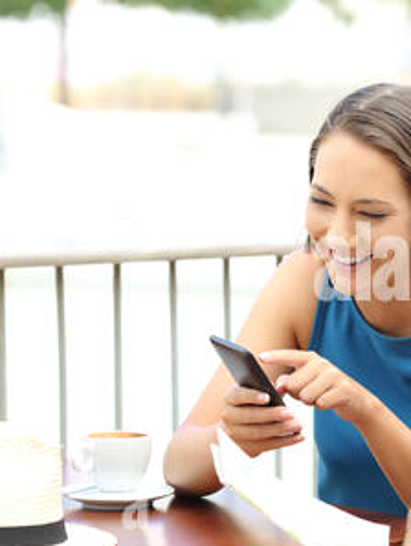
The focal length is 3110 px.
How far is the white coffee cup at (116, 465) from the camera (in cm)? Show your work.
Edge pixels: (72, 460), (150, 460)
Actual size ≈ 10.2 cm
Size in the image = 150 − 72 = 78 px
Depth = focal length × actual size ÷ size in the image = 3110 × 10.2 ÷ 78 = 406.7 cm
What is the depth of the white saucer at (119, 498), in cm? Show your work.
Edge pixels: (64, 496), (172, 494)
Actual size ≈ 14.0 cm
Size in the image = √((172 − 64)² + (496 − 494)²) = 108 px
Depth = focal length × actual size ÷ size in the image = 3110 × 14.0 ÷ 108 = 403.1 cm
